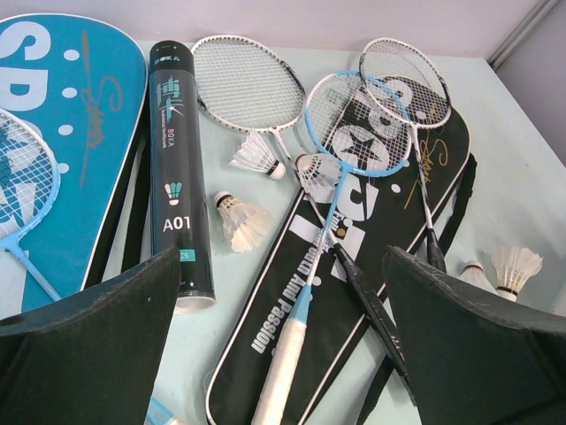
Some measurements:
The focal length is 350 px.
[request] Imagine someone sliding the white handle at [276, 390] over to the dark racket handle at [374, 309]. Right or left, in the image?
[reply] Right.
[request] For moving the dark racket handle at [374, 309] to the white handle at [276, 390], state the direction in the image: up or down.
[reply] Down.
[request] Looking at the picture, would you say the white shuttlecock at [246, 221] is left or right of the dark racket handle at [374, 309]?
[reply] Left.
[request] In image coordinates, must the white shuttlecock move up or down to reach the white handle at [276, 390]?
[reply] Down.
